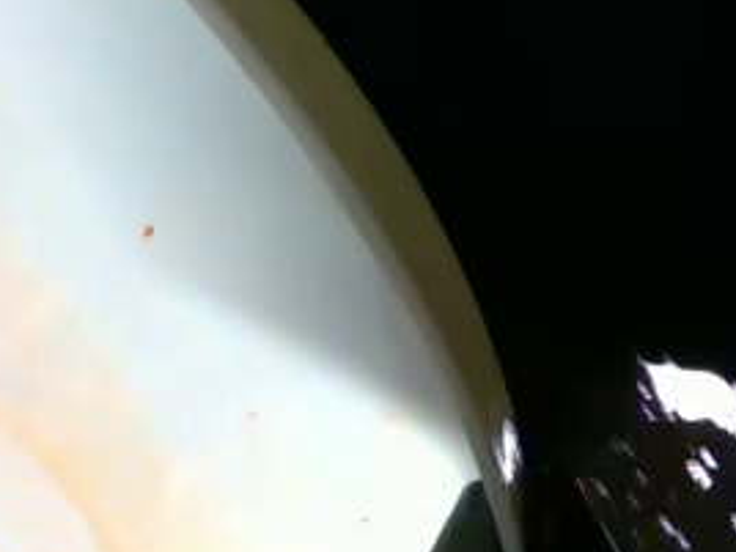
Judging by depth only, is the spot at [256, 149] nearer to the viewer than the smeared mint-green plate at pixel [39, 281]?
yes
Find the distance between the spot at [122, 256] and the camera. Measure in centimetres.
11.6
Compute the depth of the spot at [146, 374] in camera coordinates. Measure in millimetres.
122
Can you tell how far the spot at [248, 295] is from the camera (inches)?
4.4
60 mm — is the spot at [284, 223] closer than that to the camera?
no
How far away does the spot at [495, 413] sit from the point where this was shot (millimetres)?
101
